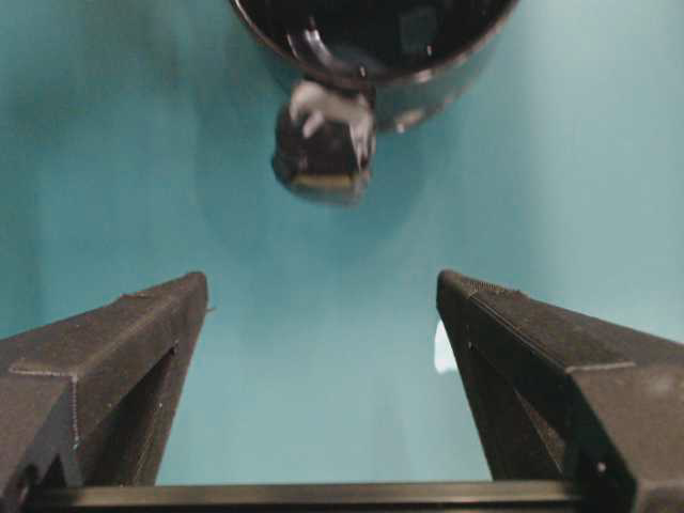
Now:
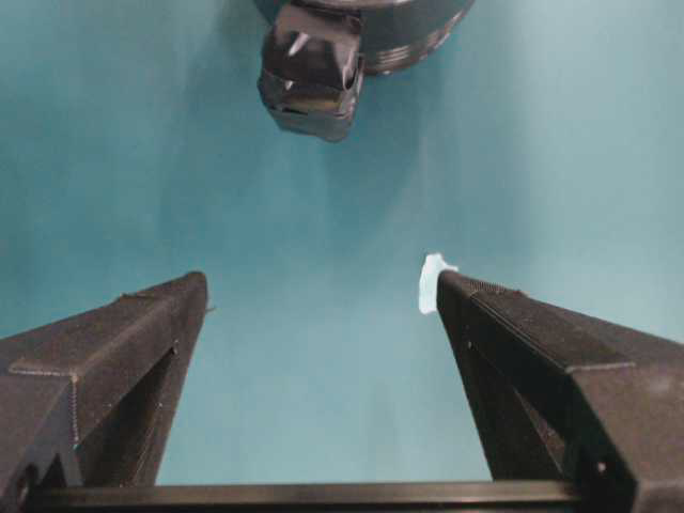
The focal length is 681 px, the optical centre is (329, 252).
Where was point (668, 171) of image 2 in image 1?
out of view
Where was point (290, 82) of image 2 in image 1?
[304, 161]
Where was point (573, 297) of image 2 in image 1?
hidden
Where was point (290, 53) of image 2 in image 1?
[304, 135]
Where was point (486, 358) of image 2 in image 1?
on the gripper
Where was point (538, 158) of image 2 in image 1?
[554, 215]
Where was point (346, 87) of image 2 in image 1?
[361, 166]
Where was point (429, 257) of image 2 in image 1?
hidden
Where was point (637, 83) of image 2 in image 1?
[656, 138]
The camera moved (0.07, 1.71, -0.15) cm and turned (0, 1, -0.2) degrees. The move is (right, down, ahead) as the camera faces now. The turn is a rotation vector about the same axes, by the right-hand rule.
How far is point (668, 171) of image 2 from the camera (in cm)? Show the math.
In image 1: out of view, so can't triangulate
Estimated depth ~ 20.1 cm
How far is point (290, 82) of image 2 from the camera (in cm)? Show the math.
In image 1: (304, 161)
Lens distortion: small
With the camera's turn undone = (304, 161) rotated by (0, -1, 0.2) degrees = (292, 161)
Disparity in y = 161 - 82 = 79 px
Pixels from centre = 161 - 252 = -91 px
Depth = (focal length * move down - pixels from centre * move ahead) / disparity = (681 * 1.71 - (-91) * (-0.15)) / 79 = (1164.51 - 13.65) / 79 = 1150.86 / 79 = 14.6 cm
